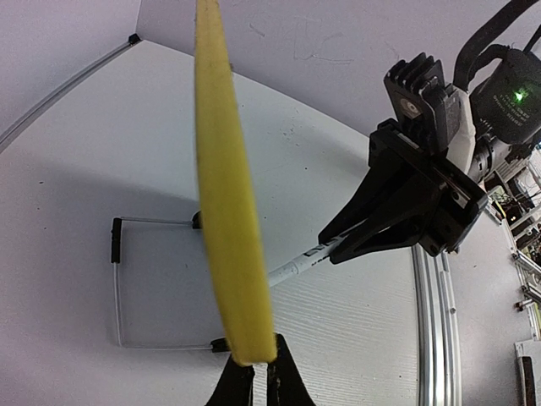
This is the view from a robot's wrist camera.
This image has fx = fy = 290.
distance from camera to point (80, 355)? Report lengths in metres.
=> about 0.219m
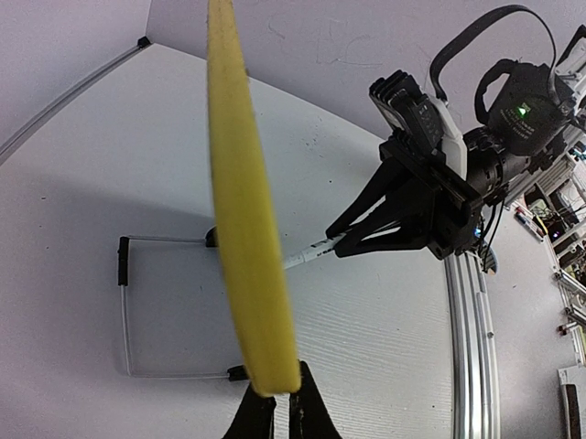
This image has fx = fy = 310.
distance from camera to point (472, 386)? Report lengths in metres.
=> about 0.352m
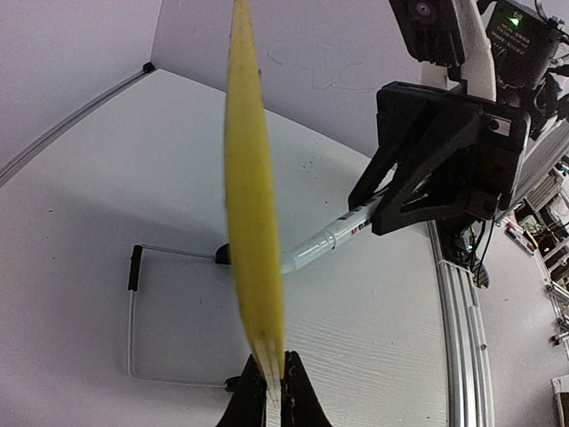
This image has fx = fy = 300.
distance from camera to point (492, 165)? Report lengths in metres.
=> about 0.147m
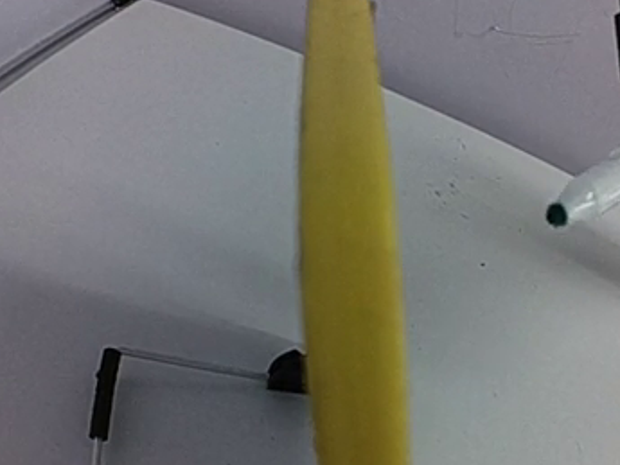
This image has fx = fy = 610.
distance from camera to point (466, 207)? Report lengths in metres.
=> about 0.559m
